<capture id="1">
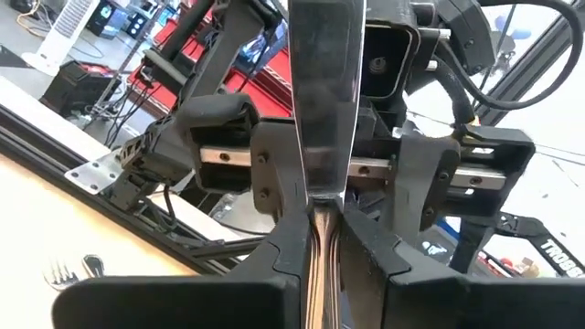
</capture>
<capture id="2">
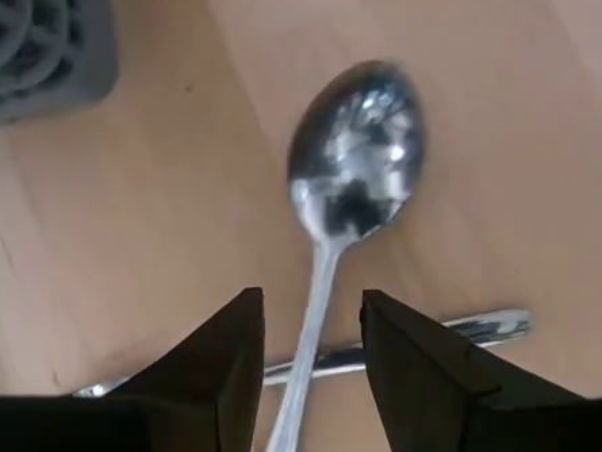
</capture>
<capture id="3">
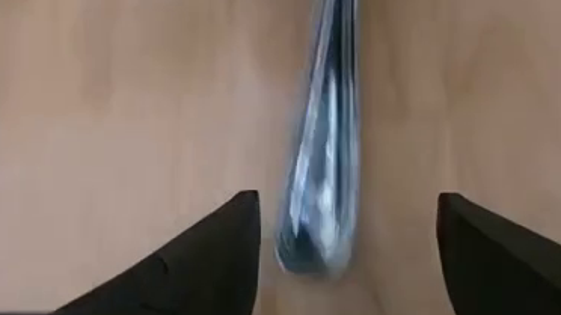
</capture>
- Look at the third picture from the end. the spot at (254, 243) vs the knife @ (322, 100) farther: The spot at (254, 243)
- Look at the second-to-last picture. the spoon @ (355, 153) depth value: 129mm
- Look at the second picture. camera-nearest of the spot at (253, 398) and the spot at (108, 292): The spot at (253, 398)
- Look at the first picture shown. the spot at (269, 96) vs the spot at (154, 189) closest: The spot at (154, 189)
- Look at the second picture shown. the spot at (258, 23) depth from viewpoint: 147mm
